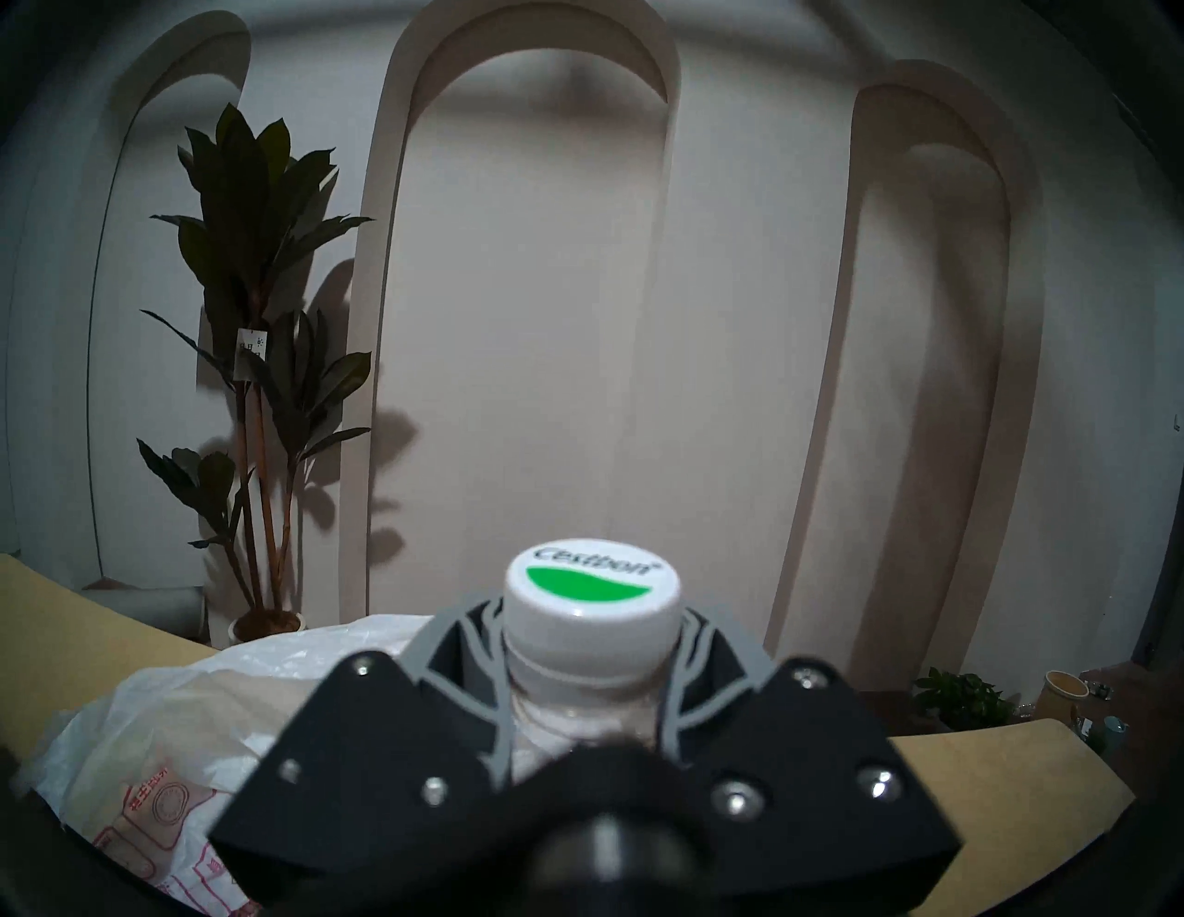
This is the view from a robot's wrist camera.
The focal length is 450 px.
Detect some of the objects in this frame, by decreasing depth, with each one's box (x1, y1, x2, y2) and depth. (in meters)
small green plant: [914, 667, 1014, 731]; 1.151 m
tall green potted plant: [138, 105, 371, 641]; 0.846 m

